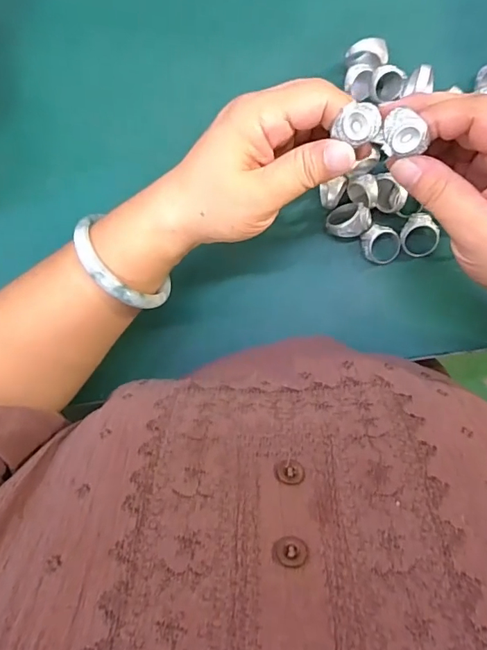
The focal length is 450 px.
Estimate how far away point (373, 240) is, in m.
0.314
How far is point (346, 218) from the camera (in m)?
0.311
